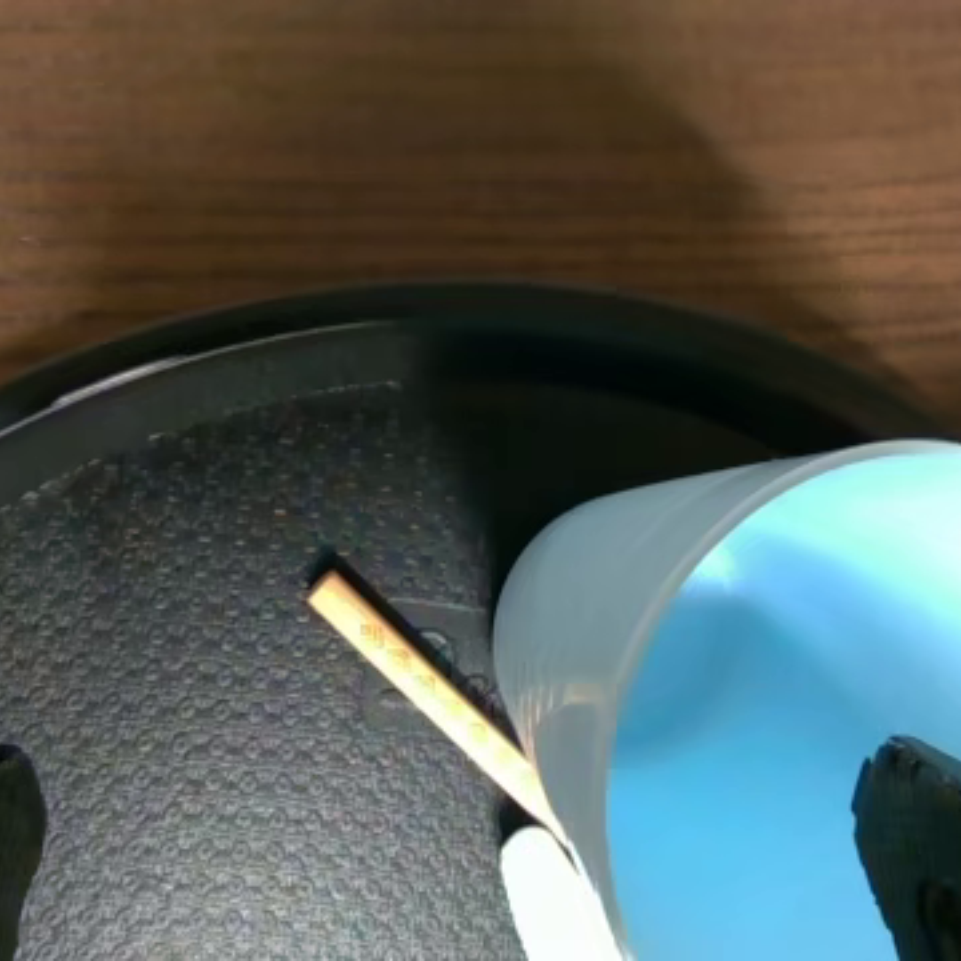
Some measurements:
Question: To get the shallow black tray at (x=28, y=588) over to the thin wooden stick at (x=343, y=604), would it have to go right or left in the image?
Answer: right

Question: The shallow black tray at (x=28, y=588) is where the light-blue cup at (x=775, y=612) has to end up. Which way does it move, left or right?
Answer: left

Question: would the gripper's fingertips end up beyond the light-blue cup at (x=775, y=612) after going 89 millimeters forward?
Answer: yes

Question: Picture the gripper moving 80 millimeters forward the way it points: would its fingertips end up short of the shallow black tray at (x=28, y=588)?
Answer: no

